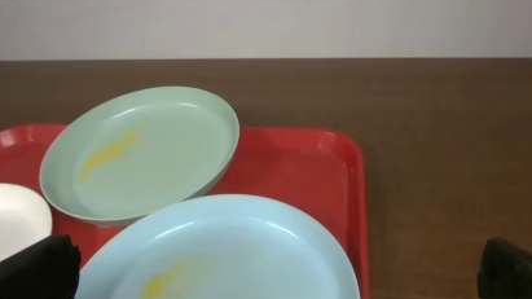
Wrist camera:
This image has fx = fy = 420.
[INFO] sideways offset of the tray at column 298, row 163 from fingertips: 2.0 cm to the right
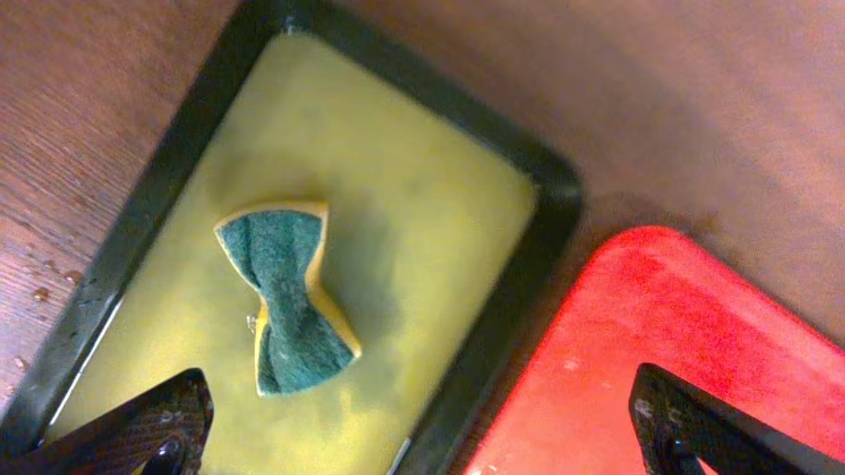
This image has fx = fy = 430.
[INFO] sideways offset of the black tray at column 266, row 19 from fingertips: 7.6 cm to the left
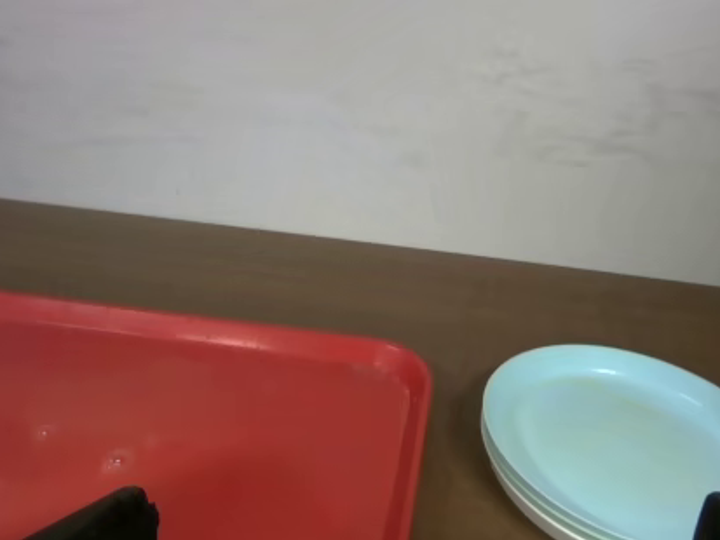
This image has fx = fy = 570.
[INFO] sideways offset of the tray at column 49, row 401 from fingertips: 24.0 cm to the left
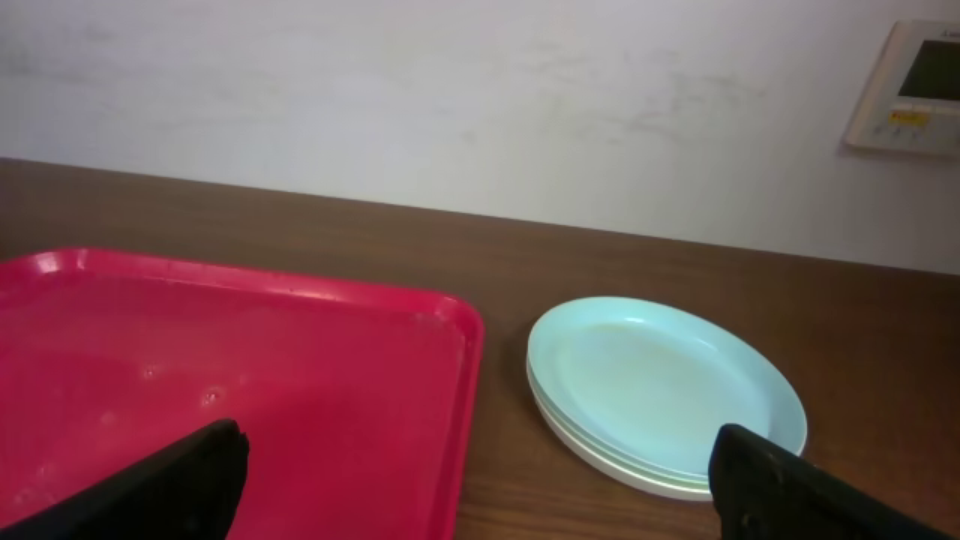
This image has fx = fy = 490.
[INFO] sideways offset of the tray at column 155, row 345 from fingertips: 23.9 cm to the left
